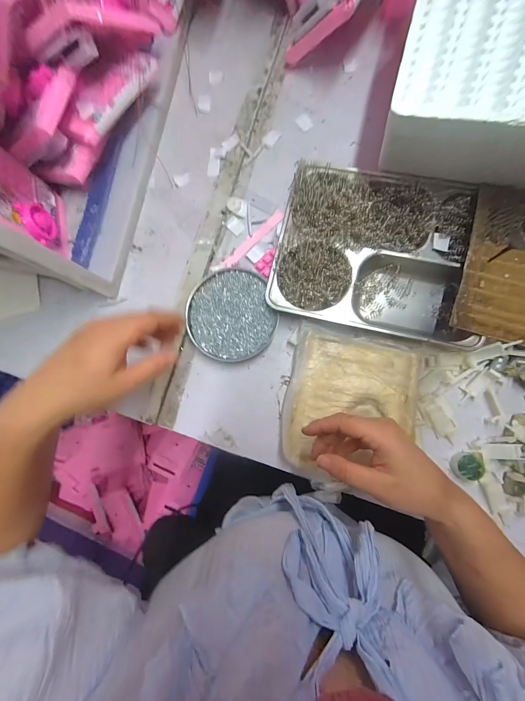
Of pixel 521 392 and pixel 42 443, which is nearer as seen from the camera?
pixel 42 443

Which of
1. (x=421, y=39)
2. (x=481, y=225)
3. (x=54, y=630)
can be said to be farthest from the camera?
(x=481, y=225)

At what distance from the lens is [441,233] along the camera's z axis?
0.38 meters

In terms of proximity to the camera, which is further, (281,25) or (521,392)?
(281,25)

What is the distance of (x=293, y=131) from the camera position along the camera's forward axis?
1.489ft

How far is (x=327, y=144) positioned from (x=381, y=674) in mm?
593

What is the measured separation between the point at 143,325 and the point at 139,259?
0.25 metres

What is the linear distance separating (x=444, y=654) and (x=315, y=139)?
0.60 m

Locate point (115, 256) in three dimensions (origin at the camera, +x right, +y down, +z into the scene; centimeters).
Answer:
(-23.3, -14.9, 45.0)

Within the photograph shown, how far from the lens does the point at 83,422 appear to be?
114.8cm

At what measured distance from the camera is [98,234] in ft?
1.49

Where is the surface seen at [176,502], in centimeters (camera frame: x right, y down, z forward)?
(-25.7, 45.0, 84.0)

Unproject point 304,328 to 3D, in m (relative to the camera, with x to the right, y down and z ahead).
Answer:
(0.058, -0.030, 0.391)

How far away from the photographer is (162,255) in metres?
0.46

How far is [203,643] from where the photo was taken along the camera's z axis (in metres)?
0.19

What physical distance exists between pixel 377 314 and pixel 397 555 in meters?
0.28

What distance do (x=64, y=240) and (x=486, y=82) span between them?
1.869 ft

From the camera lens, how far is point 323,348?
0.39 metres

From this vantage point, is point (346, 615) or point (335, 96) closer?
point (346, 615)

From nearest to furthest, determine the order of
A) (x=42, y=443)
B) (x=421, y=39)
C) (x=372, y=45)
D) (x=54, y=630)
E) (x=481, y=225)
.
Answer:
(x=54, y=630) → (x=42, y=443) → (x=421, y=39) → (x=481, y=225) → (x=372, y=45)

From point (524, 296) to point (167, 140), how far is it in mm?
573

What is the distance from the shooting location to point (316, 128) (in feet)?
1.49

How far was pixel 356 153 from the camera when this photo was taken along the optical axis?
0.44 metres
